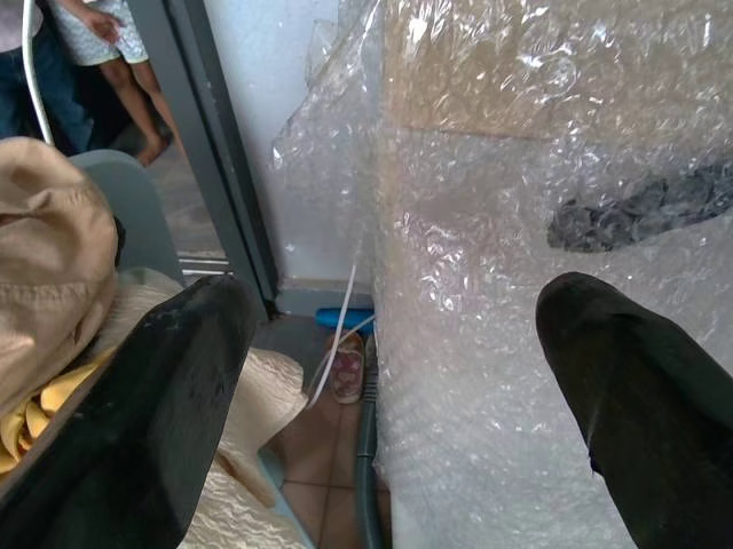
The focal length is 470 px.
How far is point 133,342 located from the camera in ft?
0.222

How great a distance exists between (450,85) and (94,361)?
222 mm

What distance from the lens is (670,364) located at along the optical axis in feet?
0.212

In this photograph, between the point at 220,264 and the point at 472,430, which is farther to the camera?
the point at 220,264

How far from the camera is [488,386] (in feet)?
0.646

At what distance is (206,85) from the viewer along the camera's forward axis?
694mm

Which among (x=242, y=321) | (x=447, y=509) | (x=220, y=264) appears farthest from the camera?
(x=220, y=264)

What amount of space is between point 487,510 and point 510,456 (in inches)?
2.27

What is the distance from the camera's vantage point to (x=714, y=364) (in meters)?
0.065

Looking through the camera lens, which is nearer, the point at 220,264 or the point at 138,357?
the point at 138,357

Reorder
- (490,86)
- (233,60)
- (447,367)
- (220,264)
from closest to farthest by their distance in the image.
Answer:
(490,86), (447,367), (233,60), (220,264)

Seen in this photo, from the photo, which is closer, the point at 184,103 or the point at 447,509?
the point at 447,509

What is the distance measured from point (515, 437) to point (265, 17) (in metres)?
0.666

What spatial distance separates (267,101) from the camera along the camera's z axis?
2.451ft

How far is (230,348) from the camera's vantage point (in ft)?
0.290

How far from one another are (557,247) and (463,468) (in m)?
0.141

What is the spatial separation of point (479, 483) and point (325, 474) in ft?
2.200

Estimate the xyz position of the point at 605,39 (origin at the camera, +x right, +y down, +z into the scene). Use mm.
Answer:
(59, -59, 115)

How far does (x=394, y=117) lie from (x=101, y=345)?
8.03 inches

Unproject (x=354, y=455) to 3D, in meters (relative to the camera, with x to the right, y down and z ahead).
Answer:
(-0.027, 0.330, 0.852)

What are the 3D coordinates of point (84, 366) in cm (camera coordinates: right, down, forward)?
(-14.2, 4.5, 23.1)

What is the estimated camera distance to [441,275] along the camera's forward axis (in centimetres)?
17.0

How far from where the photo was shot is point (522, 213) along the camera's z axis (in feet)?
0.485
